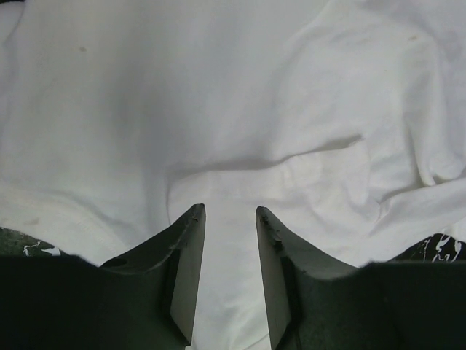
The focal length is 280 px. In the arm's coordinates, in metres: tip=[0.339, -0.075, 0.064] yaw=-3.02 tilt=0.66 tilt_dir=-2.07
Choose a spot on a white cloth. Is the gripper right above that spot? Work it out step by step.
White cloth: pixel (313, 111)
Where the gripper would land: (199, 181)
Gap right in the image: about 0.089 m
Gap up in the image: about 0.045 m
Image right, in the arm's axes = (cos(yaw), sin(yaw)) = (cos(-3.02), sin(-3.02)) = (-0.993, -0.121)
Image up, in the arm's axes = (-sin(yaw), cos(yaw)) = (0.121, -0.993)
Move = gap right * image right + gap up * image up = 0.089 * (-0.993, -0.121) + 0.045 * (0.121, -0.993) = (-0.083, -0.055) m
Target = tip + move = (0.339, -0.075) + (-0.083, -0.055) = (0.256, -0.130) m
Distance to move = sqrt((-0.083)^2 + (-0.055)^2) = 0.100 m
Lined up (within 0.02 m)? 0.100 >= 0.02, so no
